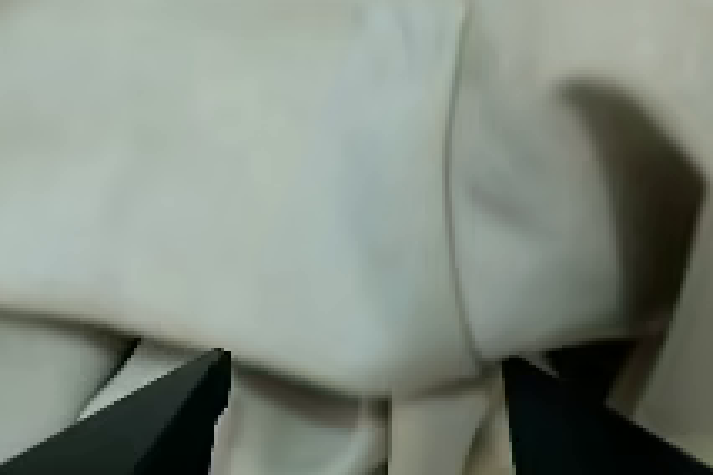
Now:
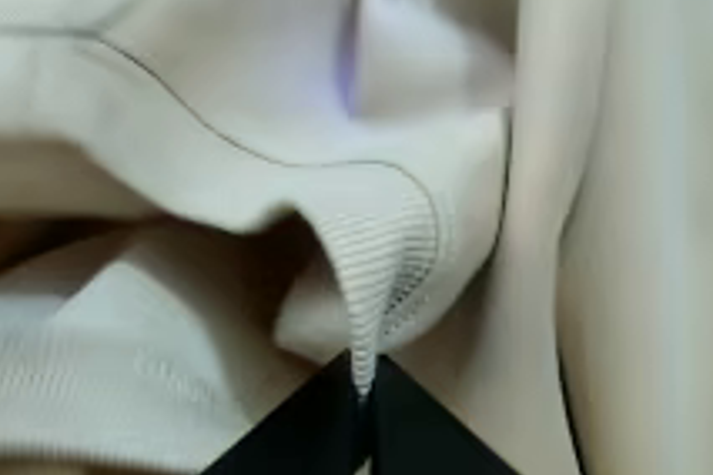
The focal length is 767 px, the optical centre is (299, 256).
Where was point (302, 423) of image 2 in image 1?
on the gripper
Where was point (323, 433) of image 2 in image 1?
on the gripper
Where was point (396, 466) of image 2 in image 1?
on the gripper
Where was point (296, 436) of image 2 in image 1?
on the gripper
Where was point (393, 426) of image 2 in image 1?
on the gripper
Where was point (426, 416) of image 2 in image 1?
on the gripper
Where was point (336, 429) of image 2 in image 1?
on the gripper
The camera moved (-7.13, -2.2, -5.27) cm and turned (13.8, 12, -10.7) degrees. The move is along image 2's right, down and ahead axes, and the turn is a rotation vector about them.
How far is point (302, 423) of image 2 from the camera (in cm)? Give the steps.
In image 1: it moves with the camera, so can't triangulate
Depth ≈ 12.5 cm
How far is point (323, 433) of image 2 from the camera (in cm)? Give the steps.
In image 1: it moves with the camera, so can't triangulate
Depth ≈ 12.1 cm
